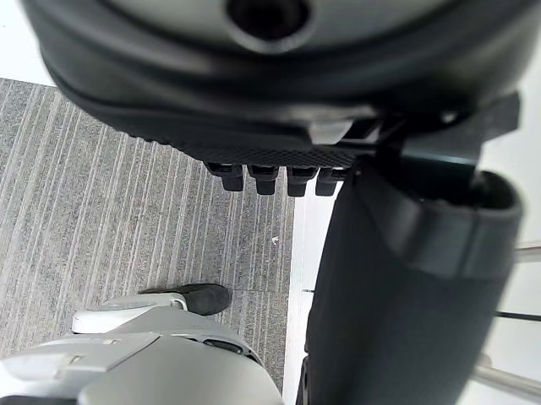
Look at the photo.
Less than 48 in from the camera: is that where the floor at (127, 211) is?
Yep.
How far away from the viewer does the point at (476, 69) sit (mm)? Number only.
47
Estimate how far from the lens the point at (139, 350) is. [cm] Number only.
7.5
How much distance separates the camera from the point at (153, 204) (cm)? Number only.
59.2
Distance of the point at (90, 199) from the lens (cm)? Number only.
56.5
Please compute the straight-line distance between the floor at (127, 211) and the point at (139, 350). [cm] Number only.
59.3
